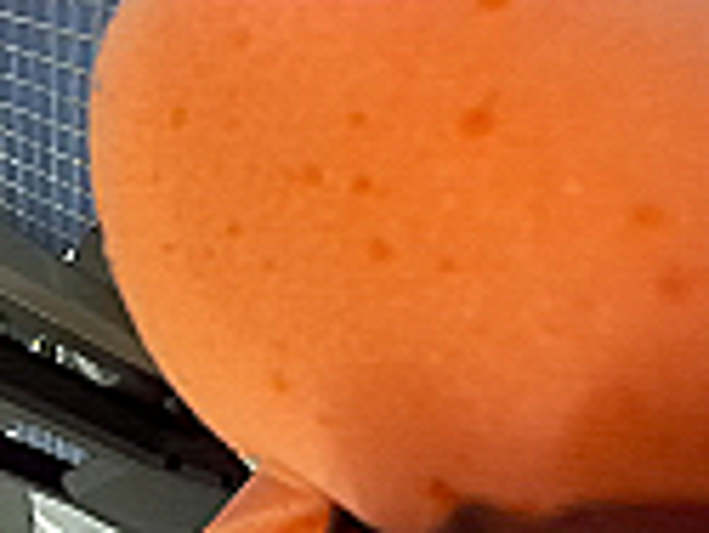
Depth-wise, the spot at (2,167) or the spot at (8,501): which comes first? the spot at (8,501)
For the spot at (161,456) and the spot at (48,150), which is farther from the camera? the spot at (48,150)
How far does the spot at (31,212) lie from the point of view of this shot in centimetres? about 91.3 centimeters
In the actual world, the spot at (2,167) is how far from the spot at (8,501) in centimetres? about 65.8 centimeters
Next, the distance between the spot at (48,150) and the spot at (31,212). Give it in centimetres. about 15.1 centimeters
